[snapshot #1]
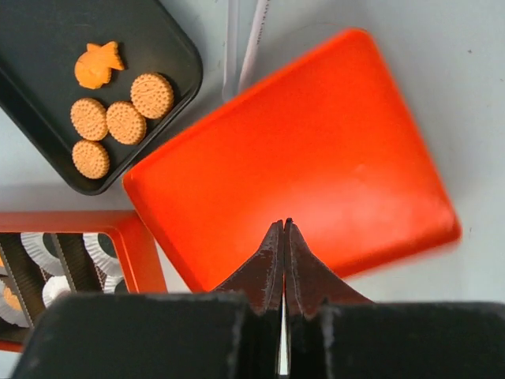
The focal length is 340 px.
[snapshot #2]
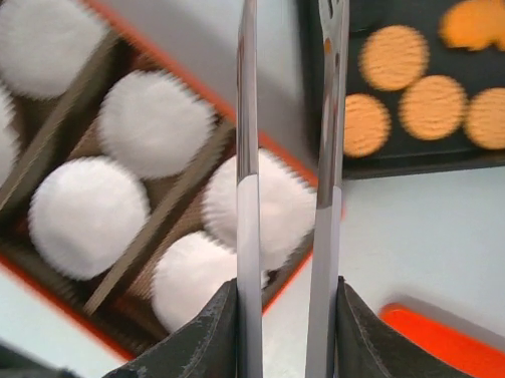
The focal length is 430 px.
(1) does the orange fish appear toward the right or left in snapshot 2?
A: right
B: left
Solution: A
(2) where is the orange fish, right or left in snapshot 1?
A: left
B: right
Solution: A
